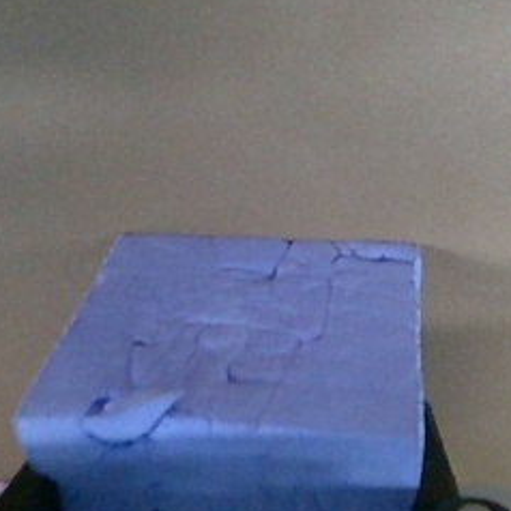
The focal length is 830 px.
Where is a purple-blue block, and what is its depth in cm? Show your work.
Position in the image: (222, 417)
Edges: (20, 439), (421, 439)
Size in the image = 421 - 20 = 401 px
Actual size ≈ 5.9 cm
Depth = focal length · actual size / size in the image = 830 · 5.9 / 401 = 12.2 cm
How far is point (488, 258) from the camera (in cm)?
16.5
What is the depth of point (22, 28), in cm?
15.8
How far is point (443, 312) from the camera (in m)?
0.171
